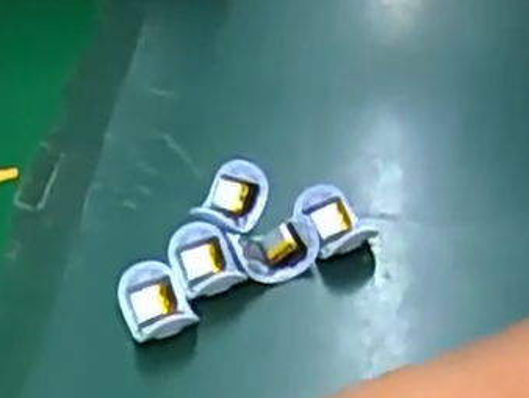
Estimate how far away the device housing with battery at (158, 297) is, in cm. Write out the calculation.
Edges: (131, 265), (171, 338)
Physical size ≈ 3.9 cm
Size in the image = sqrt((171 - 131)^2 + (338 - 265)^2) = 83 px
Focal length ≈ 990 px
Distance = focal length * physical size / size in the image = 990 * 3.9 / 83 = 46.5 cm
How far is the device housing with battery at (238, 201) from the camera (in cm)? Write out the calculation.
Edges: (254, 163), (223, 224)
Physical size ≈ 3.5 cm
Size in the image = sqrt((254 - 223)^2 + (224 - 163)^2) = 68 px
Distance = focal length * physical size / size in the image = 990 * 3.5 / 68 = 51.0 cm
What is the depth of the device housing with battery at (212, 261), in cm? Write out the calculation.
Edges: (187, 221), (221, 294)
Physical size ≈ 4.0 cm
Size in the image = sqrt((221 - 187)^2 + (294 - 221)^2) = 81 px
Distance = focal length * physical size / size in the image = 990 * 4.0 / 81 = 48.9 cm
